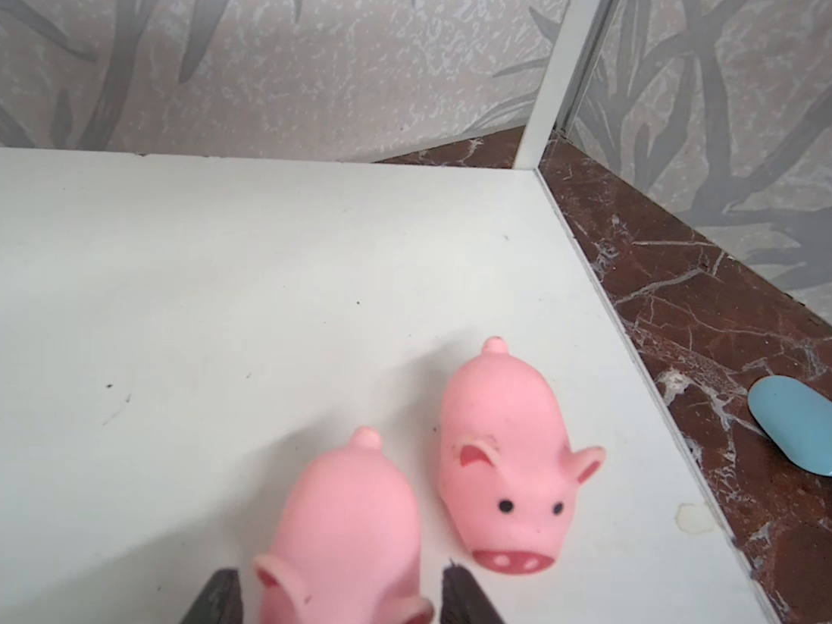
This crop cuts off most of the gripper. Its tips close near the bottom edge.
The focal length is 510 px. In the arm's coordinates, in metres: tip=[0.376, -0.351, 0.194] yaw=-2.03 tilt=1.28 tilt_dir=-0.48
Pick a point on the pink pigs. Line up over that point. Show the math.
Pink pigs: at (345, 563)
Where the gripper would land: (337, 601)
Offset right in the picture ≈ 0.001 m
Offset up in the picture ≈ 0.004 m
Picture right, in the arm's axes = (cos(yaw), sin(yaw)) = (cos(-2.03), sin(-2.03)) = (-0.443, -0.896)
Picture up, in the arm's axes = (-sin(yaw), cos(yaw)) = (0.896, -0.443)
Move = offset right × picture right + offset up × picture up = 0.001 × (-0.443, -0.896) + 0.004 × (0.896, -0.443) = (0.003, -0.003) m
New position = tip + move = (0.376, -0.351) + (0.003, -0.003) = (0.379, -0.354) m
Length of the move = √(0.003² + (-0.003)²) = 0.004 m
Lined up to begin with (within 0.02 m)? 0.004 < 0.02, so yes
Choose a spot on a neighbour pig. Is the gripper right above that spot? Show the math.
Neighbour pig: at (505, 476)
Where the gripper would land: (337, 601)
Offset right in the picture ≈ 0.036 m
Offset up in the picture ≈ 0.022 m
Picture right, in the arm's axes = (cos(yaw), sin(yaw)) = (cos(-2.03), sin(-2.03)) = (-0.443, -0.896)
Picture up, in the arm's axes = (-sin(yaw), cos(yaw)) = (0.896, -0.443)
Move = offset right × picture right + offset up × picture up = 0.036 × (-0.443, -0.896) + 0.022 × (0.896, -0.443) = (0.004, -0.042) m
New position = tip + move = (0.376, -0.351) + (0.004, -0.042) = (0.380, -0.393) m
Length of the move = √(0.004² + (-0.042)²) = 0.042 m
Lined up (within 0.02 m)? 0.042 ≥ 0.02, so no
